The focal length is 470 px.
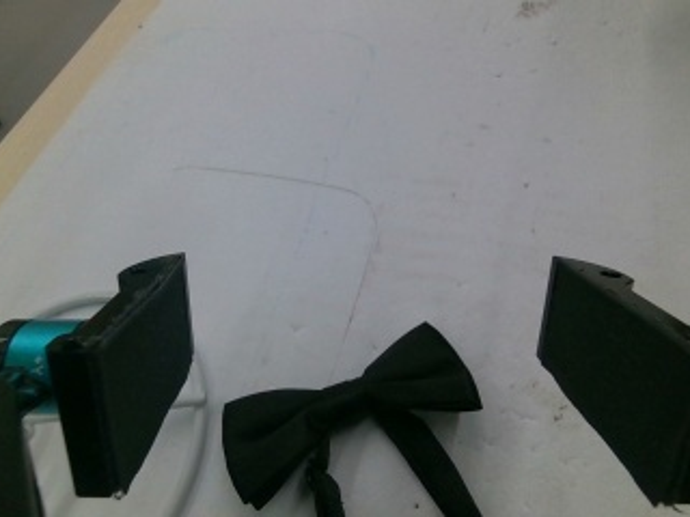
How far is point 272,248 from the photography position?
0.786 feet

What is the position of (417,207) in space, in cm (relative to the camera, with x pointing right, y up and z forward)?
(3.6, 2.6, 24.0)

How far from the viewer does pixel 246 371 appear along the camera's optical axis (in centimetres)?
20.8

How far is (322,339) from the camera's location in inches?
8.31

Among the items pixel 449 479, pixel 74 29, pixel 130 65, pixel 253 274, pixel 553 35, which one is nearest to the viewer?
pixel 449 479

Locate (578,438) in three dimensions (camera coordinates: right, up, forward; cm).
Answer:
(8.6, -6.7, 17.7)

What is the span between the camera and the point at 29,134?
1.118 feet

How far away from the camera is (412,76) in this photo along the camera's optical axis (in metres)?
0.29

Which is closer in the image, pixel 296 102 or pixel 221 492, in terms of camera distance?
pixel 221 492

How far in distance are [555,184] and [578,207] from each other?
1.7 centimetres

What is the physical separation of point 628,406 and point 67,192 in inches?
12.08

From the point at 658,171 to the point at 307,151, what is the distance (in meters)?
0.18

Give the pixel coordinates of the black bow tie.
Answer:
(352, 406)

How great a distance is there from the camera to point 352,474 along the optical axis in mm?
180

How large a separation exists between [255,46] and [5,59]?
1807 millimetres

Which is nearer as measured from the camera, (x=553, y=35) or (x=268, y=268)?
(x=268, y=268)

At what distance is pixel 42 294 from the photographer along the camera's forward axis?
0.25 m

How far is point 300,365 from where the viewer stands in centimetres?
20.6
